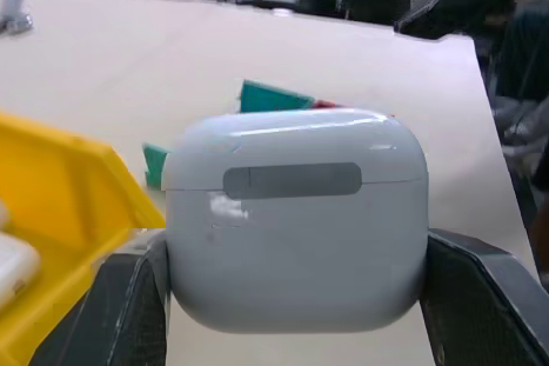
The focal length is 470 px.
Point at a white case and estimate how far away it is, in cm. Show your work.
Pixel: (296, 208)
Edge pixels: (167, 220), (427, 220)
Size in pixels = 427 - 167 = 260 px
Physical size ~ 5.1 cm
Depth = focal length * physical size / size in pixels = 470 * 5.1 / 260 = 9.2 cm
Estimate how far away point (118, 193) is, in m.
0.246
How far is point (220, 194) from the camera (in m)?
0.090
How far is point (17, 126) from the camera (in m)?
0.263
